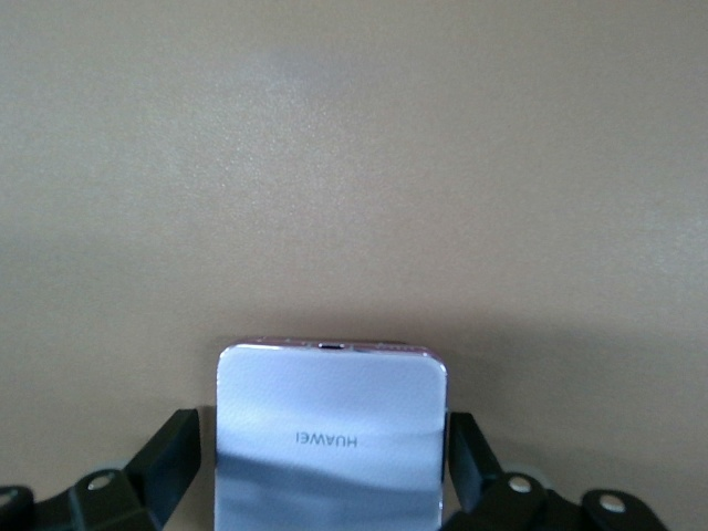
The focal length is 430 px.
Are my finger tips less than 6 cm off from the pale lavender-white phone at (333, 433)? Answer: yes
